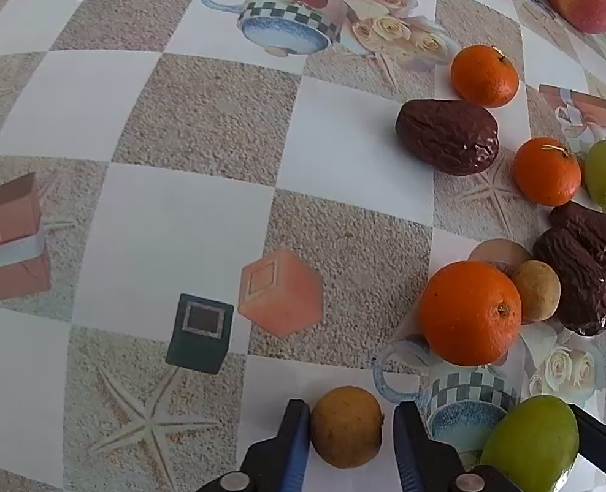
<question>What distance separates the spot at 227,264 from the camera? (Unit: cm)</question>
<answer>12.7cm</answer>
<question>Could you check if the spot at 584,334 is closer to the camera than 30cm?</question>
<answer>yes</answer>
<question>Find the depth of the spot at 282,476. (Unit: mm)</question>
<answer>76mm</answer>
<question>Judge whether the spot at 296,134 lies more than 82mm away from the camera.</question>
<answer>yes</answer>
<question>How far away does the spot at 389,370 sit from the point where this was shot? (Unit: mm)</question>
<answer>128mm</answer>
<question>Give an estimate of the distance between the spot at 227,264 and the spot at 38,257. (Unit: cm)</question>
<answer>7.3cm</answer>
